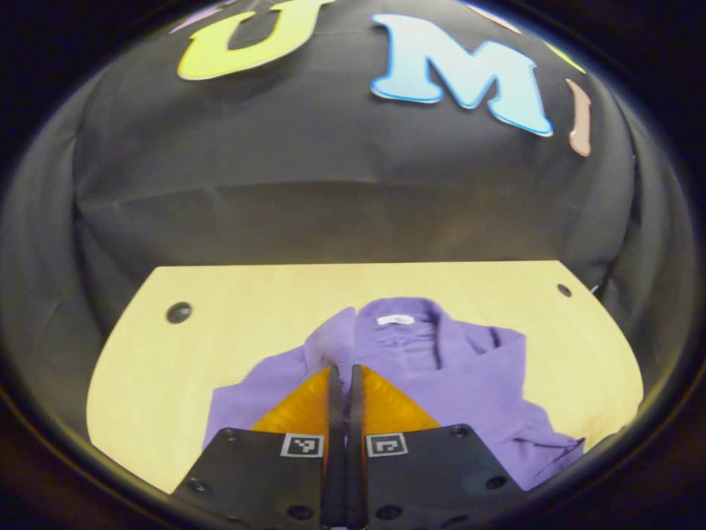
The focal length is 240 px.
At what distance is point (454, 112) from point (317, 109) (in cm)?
25.6

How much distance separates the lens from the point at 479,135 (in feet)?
1.182

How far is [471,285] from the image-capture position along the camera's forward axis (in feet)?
1.517

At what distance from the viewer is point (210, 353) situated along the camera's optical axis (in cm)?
27.2

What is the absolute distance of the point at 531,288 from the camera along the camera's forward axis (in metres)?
0.465

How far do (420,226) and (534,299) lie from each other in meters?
0.344

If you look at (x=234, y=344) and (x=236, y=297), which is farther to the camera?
(x=236, y=297)

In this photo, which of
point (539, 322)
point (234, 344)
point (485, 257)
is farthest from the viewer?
point (485, 257)

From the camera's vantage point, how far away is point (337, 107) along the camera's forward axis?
1.040 feet

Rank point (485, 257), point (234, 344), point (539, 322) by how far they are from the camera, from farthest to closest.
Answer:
1. point (485, 257)
2. point (539, 322)
3. point (234, 344)

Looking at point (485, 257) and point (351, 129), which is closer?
point (351, 129)

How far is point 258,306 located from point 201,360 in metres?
0.143

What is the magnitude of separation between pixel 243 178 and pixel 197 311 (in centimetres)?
28.3

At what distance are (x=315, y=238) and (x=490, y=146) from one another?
1.436ft

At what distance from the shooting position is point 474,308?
0.401 meters

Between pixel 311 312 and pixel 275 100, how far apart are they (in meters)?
0.429

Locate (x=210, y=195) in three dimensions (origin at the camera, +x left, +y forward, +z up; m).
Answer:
(0.275, 0.379, 0.156)

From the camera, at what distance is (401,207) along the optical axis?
0.440 m

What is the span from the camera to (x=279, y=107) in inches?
12.23

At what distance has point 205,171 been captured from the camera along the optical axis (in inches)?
13.95

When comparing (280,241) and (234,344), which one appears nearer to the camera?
(234,344)

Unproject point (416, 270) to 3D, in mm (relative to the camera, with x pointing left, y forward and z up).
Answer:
(-138, 495, -13)

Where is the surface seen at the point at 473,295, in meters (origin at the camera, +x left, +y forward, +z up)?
(-0.249, 0.434, -0.070)
